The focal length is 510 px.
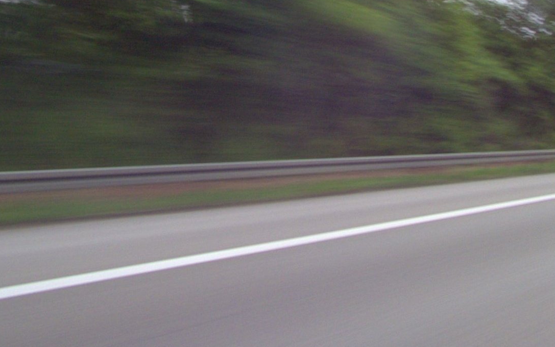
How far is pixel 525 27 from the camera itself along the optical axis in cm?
2696

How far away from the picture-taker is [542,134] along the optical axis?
86.0 feet

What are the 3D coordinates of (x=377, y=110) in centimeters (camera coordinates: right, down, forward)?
(378, -228, 1887)

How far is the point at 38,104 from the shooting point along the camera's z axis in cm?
1371

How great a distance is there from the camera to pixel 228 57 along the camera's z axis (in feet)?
48.7

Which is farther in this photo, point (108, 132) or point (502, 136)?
point (502, 136)

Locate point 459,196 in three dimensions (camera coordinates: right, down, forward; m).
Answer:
(4.02, 0.49, 11.03)

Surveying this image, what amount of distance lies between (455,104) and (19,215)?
17.9 meters

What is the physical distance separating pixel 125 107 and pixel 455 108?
1423cm

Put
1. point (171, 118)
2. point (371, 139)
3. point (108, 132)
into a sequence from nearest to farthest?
point (108, 132), point (171, 118), point (371, 139)

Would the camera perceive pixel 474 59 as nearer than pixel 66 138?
No

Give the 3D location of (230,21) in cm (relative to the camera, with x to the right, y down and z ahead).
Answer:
(-135, -420, 1440)

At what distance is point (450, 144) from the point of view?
2013 centimetres

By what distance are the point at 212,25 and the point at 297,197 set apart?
18.6 feet

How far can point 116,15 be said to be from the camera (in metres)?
13.9

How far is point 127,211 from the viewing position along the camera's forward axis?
8.89 metres

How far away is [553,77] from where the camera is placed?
26.4 metres

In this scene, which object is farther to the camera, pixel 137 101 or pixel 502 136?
pixel 502 136

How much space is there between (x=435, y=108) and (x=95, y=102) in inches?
524

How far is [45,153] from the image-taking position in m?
12.0

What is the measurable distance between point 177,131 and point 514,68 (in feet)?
65.2

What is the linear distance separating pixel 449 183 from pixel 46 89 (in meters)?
10.4

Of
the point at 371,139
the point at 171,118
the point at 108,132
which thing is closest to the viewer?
the point at 108,132
